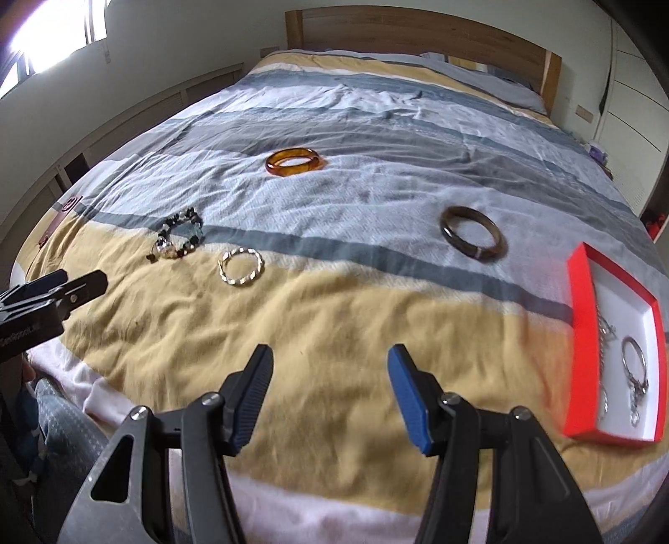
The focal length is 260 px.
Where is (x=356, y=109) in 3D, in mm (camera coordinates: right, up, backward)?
(58, 395, -491)

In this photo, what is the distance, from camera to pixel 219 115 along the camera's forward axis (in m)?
0.541

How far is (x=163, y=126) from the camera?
56.6 centimetres

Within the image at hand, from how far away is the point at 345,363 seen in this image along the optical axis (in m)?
0.160

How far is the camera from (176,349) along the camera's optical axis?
163mm

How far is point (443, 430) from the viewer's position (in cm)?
6.5

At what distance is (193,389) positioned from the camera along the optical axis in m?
0.144

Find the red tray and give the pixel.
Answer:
(581, 335)

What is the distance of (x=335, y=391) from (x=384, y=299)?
8.1 cm

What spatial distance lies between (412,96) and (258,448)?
0.924 metres

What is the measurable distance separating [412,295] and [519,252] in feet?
0.490

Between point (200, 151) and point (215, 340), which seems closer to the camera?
point (215, 340)

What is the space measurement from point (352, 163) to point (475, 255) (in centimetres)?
20.3

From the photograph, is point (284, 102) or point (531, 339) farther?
point (284, 102)

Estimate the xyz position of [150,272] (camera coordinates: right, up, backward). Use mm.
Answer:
(-183, 9, -213)

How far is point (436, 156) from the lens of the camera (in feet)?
1.134

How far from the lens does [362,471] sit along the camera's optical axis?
0.118 meters

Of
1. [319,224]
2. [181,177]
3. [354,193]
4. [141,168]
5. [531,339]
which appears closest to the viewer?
[531,339]
